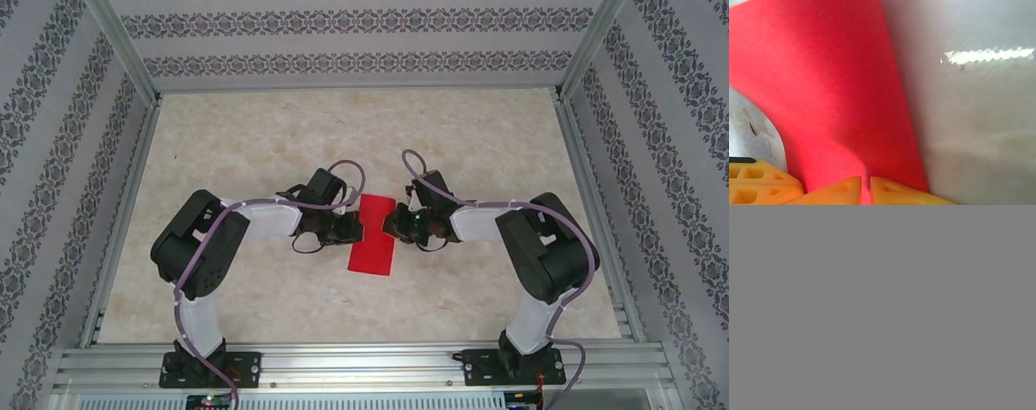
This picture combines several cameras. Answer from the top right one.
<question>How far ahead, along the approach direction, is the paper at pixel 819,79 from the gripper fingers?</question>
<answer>I'd say 10 mm.</answer>
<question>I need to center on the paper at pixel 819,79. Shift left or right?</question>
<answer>Left, no doubt.</answer>
